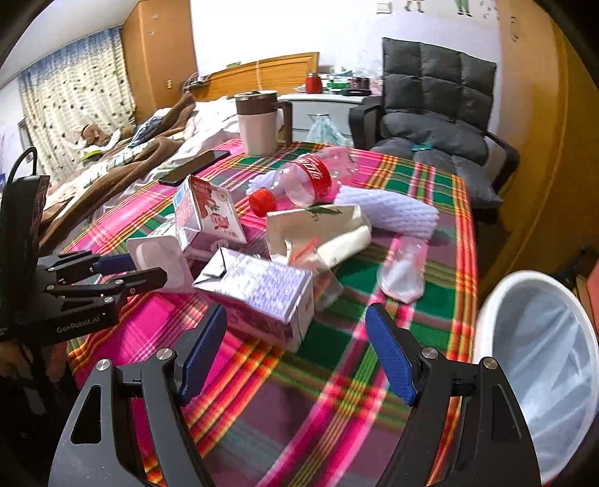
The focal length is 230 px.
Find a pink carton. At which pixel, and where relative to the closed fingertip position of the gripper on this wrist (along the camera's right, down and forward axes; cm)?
(209,214), offset (-7.0, -6.5, 5.1)

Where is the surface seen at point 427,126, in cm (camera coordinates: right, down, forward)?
(46.0, -41.6, 61.0)

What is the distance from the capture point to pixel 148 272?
16.4 cm

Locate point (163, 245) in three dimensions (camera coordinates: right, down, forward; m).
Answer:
(-0.108, -0.002, 0.170)

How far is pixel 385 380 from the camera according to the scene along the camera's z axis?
5.00 inches

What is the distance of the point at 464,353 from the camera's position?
12.7 cm

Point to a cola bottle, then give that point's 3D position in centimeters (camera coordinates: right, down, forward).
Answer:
[307, 184], at (1.5, -7.1, 24.9)

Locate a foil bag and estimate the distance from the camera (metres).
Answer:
(318, 229), 0.209 metres

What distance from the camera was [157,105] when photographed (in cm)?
154.8

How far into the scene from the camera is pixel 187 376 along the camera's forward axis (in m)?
0.064

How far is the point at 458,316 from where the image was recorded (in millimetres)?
151

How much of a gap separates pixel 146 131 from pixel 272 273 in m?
1.484

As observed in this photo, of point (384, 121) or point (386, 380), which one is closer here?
point (386, 380)

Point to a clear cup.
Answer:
(402, 270)

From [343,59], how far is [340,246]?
4.479 ft

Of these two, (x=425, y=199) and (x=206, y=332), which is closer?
(x=206, y=332)

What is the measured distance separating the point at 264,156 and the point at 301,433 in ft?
1.504

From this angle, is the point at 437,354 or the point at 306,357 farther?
the point at 306,357

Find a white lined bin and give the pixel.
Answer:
[539,337]

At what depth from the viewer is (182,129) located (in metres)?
1.200

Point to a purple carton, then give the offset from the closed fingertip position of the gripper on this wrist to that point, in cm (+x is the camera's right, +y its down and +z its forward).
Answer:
(258,296), offset (-2.1, -1.0, -0.3)

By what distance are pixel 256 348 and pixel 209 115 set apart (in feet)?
4.512

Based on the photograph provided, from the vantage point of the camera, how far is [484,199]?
403 mm
